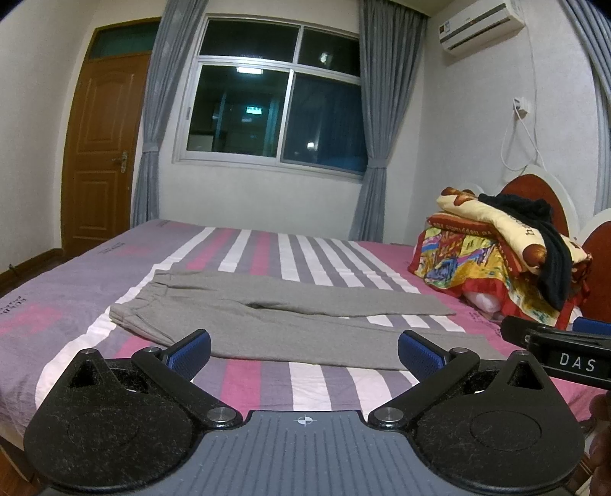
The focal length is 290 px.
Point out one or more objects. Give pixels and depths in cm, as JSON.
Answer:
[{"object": "striped bed", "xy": [267, 385], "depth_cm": 40.8}]

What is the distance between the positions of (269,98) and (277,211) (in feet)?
3.195

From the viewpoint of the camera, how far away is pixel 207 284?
72.7cm

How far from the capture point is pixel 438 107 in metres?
1.909

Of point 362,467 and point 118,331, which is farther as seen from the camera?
point 118,331

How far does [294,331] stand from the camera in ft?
1.886

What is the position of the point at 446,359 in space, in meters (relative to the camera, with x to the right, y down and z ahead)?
(0.051, 0.035, 0.092)

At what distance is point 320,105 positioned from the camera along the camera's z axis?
2144 millimetres

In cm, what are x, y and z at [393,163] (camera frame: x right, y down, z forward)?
(76.1, -88.2, 229.6)

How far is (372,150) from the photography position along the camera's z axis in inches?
85.70

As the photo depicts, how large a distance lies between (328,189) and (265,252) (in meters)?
1.331

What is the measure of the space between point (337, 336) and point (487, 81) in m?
1.906

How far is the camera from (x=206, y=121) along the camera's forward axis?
2.030m

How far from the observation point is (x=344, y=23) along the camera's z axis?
6.190 ft

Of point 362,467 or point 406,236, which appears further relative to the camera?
point 406,236

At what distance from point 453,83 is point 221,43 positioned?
76.82 inches

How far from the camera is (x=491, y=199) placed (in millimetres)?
914

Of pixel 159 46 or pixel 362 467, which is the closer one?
pixel 362 467
